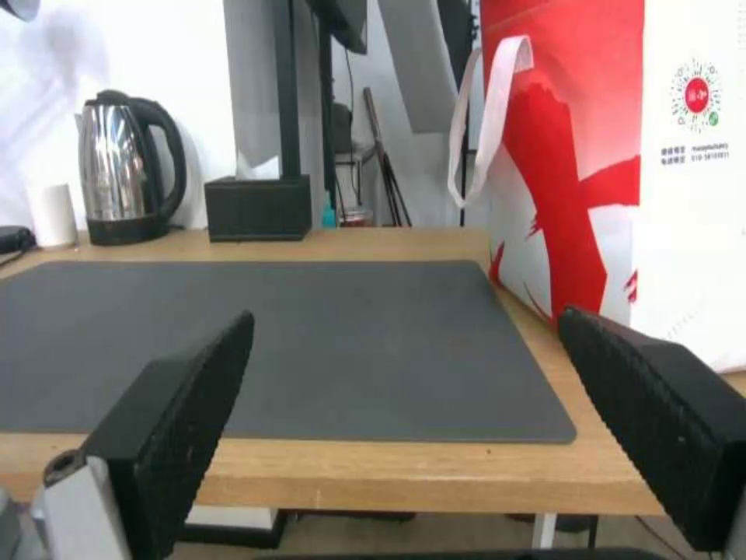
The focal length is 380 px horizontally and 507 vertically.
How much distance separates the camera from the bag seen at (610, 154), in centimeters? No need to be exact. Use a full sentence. The camera sees the bag seen at (610, 154) at a depth of 31 cm.
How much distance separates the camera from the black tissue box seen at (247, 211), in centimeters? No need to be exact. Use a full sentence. The camera sees the black tissue box seen at (247, 211) at a depth of 79 cm.
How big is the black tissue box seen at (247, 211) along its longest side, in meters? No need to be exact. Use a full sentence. The physical length of the black tissue box seen at (247, 211) comes to roughly 0.22 m.
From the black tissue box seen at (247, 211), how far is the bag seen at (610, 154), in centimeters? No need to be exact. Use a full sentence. The bag seen at (610, 154) lies at a distance from the black tissue box seen at (247, 211) of about 67 cm.
